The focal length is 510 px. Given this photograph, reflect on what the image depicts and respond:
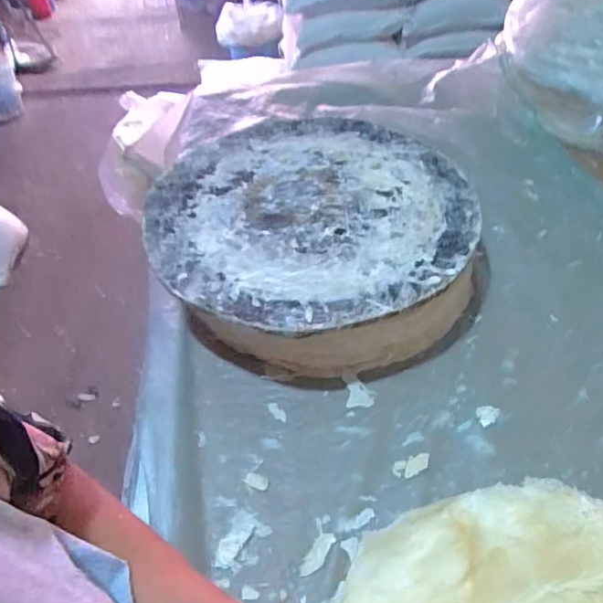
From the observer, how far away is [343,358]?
57.5 cm

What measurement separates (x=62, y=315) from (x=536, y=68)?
163.8 cm

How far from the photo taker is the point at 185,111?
1069 mm

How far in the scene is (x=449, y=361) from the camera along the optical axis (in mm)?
589

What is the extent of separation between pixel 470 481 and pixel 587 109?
2.332 feet

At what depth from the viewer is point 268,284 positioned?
0.54m

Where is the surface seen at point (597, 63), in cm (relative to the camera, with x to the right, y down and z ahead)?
(48.5, -39.1, 82.1)

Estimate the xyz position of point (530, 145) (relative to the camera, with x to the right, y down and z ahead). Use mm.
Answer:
(415, -283, 911)

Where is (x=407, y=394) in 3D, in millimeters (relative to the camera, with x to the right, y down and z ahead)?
(119, 104, 564)

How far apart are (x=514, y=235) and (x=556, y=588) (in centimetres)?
47.8

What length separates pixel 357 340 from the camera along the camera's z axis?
1.831 feet

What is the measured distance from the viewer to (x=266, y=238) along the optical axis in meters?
0.60

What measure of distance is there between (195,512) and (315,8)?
5.780 ft

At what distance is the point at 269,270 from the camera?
21.76 inches

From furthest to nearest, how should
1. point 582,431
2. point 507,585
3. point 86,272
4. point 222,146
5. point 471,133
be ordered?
point 86,272
point 471,133
point 222,146
point 582,431
point 507,585

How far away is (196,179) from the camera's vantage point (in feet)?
2.25

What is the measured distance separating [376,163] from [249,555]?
50.8cm

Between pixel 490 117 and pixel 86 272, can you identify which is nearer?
pixel 490 117

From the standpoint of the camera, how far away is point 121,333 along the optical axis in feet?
5.56

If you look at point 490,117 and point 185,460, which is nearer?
point 185,460

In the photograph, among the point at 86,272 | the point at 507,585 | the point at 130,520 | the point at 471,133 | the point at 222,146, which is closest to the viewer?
the point at 130,520

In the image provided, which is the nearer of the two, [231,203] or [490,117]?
[231,203]

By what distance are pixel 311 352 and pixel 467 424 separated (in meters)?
0.18
